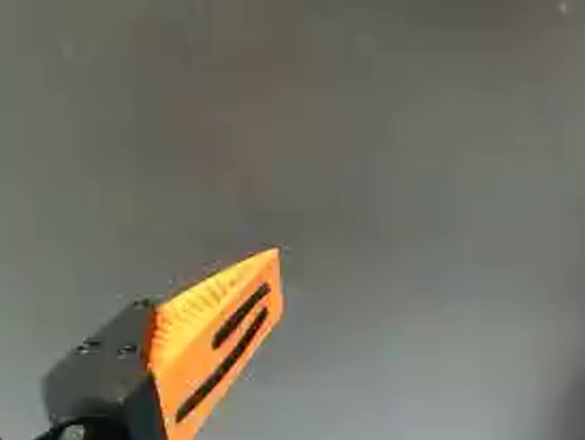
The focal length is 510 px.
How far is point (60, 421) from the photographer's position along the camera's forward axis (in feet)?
0.421

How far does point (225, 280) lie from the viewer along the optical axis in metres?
0.174

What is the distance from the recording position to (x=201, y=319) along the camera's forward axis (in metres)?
0.158

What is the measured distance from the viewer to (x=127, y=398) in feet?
0.432

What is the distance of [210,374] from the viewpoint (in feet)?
0.540

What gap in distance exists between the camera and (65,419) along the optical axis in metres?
0.128
